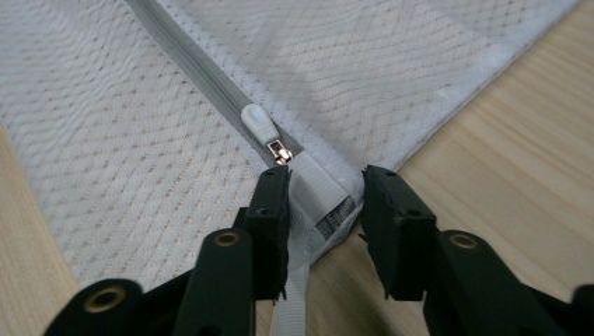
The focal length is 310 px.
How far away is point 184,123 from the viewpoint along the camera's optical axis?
0.431ft

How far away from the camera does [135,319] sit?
51 mm

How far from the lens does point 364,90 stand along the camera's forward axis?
13.4 centimetres

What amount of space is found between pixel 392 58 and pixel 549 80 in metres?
0.07

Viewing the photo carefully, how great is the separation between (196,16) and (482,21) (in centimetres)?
14.4

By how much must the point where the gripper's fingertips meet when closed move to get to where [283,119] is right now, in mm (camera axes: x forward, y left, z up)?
(6, 14, 25)

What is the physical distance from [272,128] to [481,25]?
11.9cm

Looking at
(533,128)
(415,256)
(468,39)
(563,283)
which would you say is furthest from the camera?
(468,39)

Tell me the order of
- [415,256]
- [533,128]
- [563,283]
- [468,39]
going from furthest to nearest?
[468,39]
[533,128]
[563,283]
[415,256]

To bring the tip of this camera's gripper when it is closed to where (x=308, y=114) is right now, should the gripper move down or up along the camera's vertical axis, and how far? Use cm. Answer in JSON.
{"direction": "up", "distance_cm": 2.9}

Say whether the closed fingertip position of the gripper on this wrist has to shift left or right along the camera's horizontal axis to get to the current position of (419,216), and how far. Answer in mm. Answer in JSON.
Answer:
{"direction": "right", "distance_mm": 19}

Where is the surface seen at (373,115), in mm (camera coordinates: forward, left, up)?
(129, -32, 22)

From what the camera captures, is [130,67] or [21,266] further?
[130,67]

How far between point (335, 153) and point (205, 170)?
0.05 metres

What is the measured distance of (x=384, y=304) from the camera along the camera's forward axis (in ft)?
0.33

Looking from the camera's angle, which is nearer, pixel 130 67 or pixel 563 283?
pixel 563 283

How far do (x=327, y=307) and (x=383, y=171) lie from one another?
4.9 cm

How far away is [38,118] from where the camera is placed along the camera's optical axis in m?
0.14

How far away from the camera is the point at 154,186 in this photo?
0.390 feet

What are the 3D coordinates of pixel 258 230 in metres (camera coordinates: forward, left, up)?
(0.070, 0.009, -0.014)

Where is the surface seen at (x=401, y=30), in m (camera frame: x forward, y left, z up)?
(0.149, -0.052, 0.068)

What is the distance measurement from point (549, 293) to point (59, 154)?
189 millimetres

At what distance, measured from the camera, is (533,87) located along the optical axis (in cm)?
13.2

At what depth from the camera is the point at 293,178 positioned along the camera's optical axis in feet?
0.32

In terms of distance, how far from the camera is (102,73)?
5.70 inches

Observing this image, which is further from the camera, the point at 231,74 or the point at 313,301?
the point at 231,74

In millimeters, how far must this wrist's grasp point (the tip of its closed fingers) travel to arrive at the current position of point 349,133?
25
